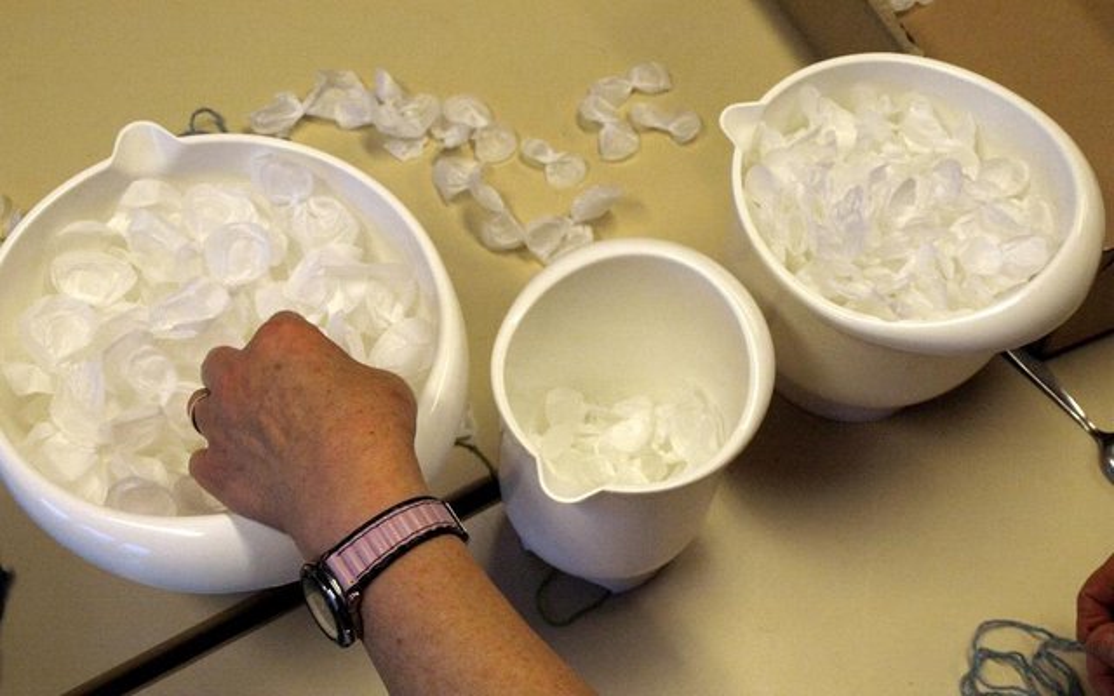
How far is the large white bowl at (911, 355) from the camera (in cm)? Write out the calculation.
Edges: (732, 234), (1104, 234)
True span ≈ 20.3 cm
Span in pixels = 1104 − 732 = 372 px
Focal length ≈ 1130 px
Depth = focal length × true span / span in pixels = 1130 × 20.3 / 372 = 61.7 cm
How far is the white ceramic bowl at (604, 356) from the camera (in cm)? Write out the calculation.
Edges: (630, 237), (630, 588)
True span ≈ 18.4 cm
Span in pixels = 588 − 237 = 351 px
Depth = focal length × true span / span in pixels = 1130 × 18.4 / 351 = 59.2 cm
